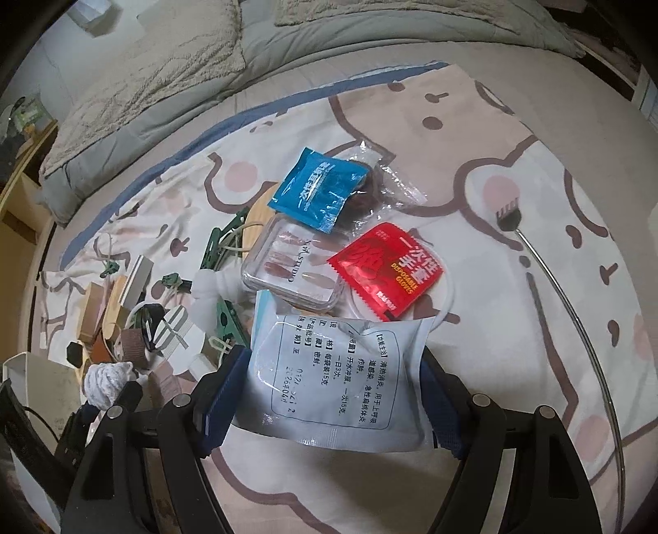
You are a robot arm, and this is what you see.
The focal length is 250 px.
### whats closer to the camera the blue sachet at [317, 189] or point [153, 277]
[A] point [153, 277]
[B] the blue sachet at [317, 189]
[B] the blue sachet at [317, 189]

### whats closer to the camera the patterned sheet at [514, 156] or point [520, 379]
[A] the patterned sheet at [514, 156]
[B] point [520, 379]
[B] point [520, 379]

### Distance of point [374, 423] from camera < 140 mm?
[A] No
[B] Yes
[B] Yes

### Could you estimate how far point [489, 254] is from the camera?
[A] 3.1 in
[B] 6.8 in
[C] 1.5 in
[B] 6.8 in

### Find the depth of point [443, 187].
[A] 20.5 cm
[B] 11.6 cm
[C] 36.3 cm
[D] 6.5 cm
[A] 20.5 cm

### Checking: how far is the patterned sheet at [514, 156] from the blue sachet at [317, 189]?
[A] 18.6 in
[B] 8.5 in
[B] 8.5 in

